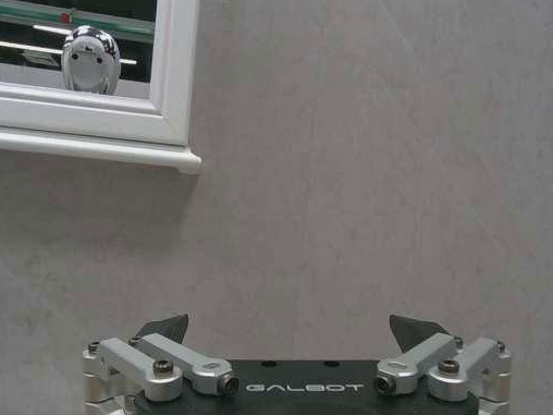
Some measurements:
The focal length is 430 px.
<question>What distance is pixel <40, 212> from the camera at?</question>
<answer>about 57.7 centimetres</answer>
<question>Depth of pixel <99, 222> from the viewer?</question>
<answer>about 59.2 centimetres</answer>
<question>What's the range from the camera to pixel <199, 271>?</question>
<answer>about 62.3 centimetres</answer>
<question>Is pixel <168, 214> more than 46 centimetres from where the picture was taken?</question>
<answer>yes</answer>
